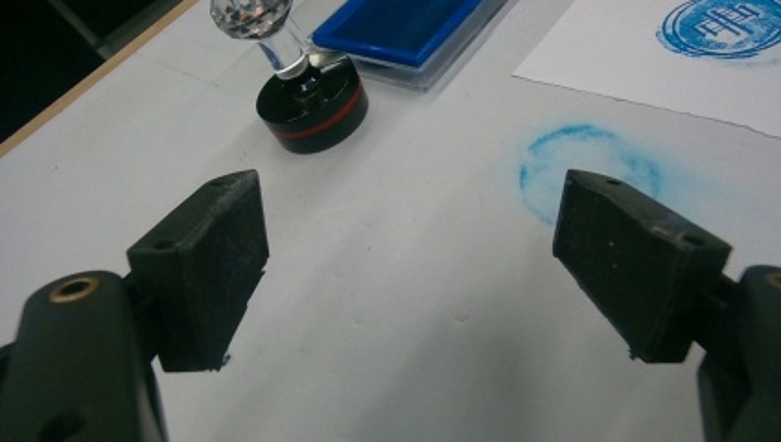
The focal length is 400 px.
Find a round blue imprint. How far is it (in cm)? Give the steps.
Pixel: (584, 148)
Opposite edges: (519, 185), (640, 153)
Apparent size = sqrt((640 - 519)**2 + (185 - 153)**2) = 125 px
Physical size ~ 4.3 cm
Depth = focal length * physical size / apparent size = 400 * 4.3 / 125 = 13.8 cm
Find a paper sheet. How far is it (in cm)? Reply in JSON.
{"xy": [682, 56], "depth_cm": 15.7}
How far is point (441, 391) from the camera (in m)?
0.118
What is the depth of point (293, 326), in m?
0.146
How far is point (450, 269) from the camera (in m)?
0.139
